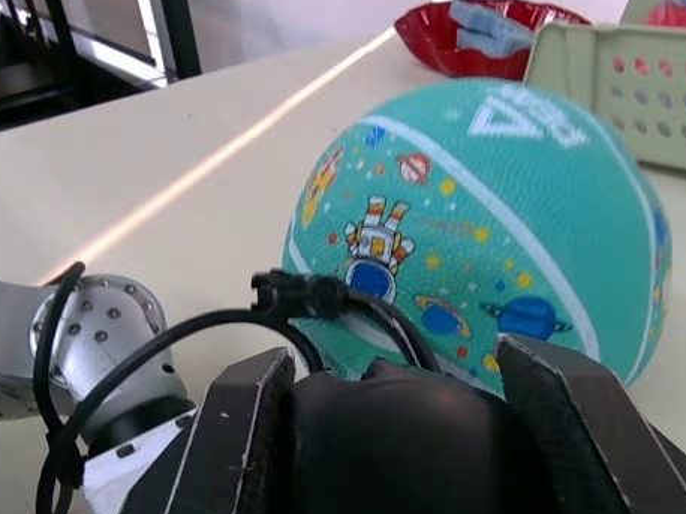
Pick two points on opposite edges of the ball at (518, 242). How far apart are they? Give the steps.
Physical size ≈ 15.5 cm
Opposite edges: (345, 132), (660, 332)
Size in the image = √((660 − 345)² + (332 − 132)²) = 373 px
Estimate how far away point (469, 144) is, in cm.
21.4
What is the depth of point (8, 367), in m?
0.243
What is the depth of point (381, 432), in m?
0.074
